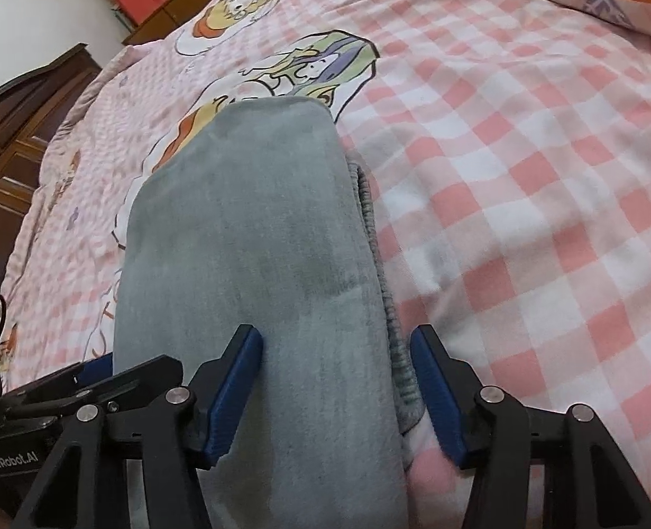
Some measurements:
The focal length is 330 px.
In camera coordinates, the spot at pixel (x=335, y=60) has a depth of 0.243 m.
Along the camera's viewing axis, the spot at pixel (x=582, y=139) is 0.100 m out.
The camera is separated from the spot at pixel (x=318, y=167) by 0.129 m.
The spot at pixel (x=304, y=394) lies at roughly 0.094 m from the camera.
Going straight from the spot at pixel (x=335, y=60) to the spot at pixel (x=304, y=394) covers 0.264 m.
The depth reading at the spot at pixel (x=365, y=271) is 0.106 m.
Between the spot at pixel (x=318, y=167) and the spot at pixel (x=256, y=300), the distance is 0.059 m.
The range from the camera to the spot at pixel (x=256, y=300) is 0.119 m.
